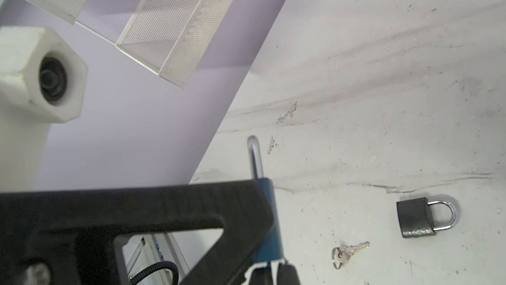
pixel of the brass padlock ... not in frame
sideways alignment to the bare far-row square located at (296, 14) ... not in this picture
